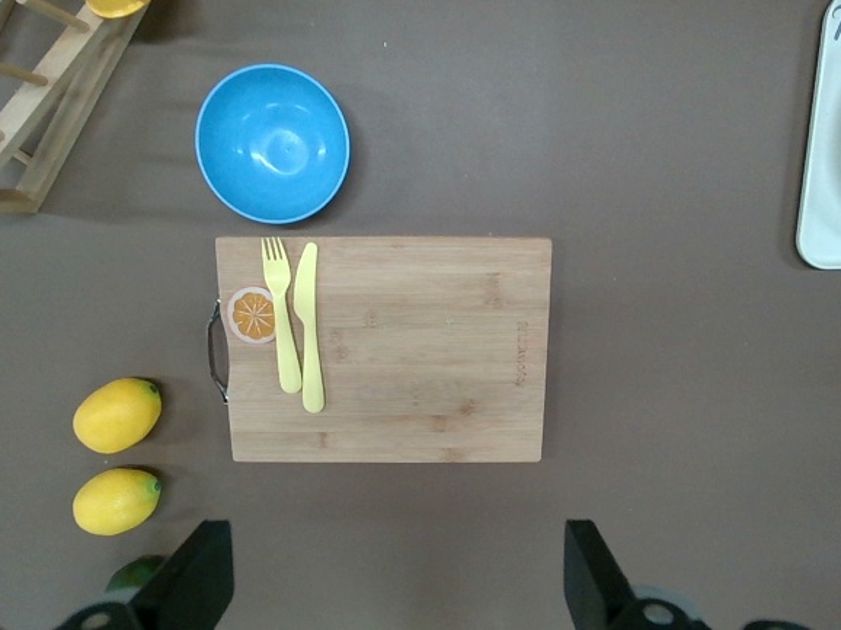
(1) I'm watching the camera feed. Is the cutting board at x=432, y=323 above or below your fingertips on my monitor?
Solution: Above
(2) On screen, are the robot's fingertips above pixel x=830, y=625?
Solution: Yes
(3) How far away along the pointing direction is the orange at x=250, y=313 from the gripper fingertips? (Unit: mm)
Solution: 405 mm
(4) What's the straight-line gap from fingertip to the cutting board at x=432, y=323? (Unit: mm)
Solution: 411 mm
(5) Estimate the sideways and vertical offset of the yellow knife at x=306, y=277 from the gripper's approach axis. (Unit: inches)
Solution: Left 4.6 in / up 2.7 in
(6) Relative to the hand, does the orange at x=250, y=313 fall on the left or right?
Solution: Left
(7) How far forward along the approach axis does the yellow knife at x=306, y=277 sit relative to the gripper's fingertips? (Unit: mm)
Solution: 401 mm
